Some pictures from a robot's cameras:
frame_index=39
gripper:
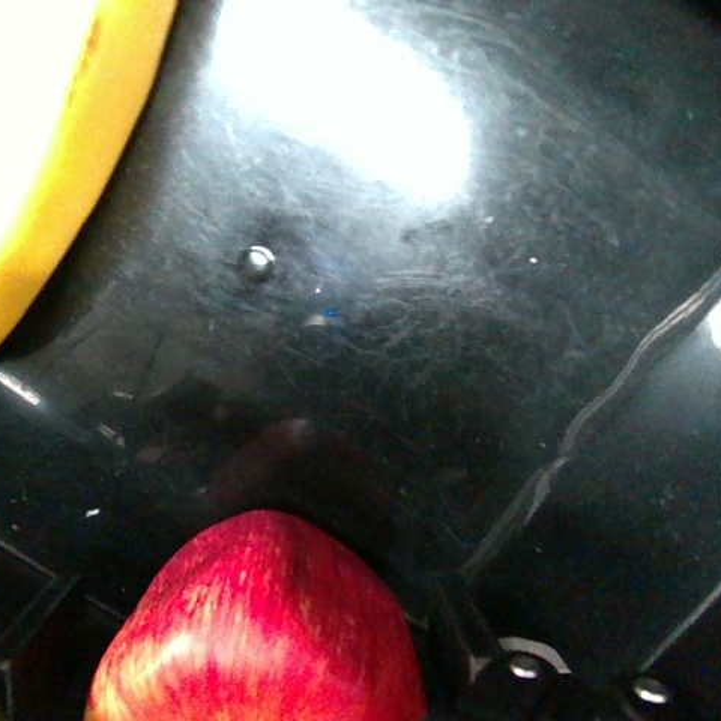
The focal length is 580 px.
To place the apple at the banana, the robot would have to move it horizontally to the left in the image.
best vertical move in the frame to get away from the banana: down
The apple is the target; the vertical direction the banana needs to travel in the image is down.
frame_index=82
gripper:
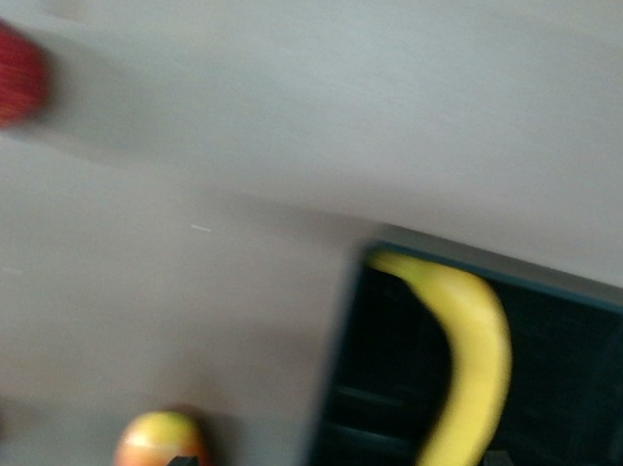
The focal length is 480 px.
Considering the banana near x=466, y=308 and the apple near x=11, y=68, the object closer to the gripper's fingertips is the banana.
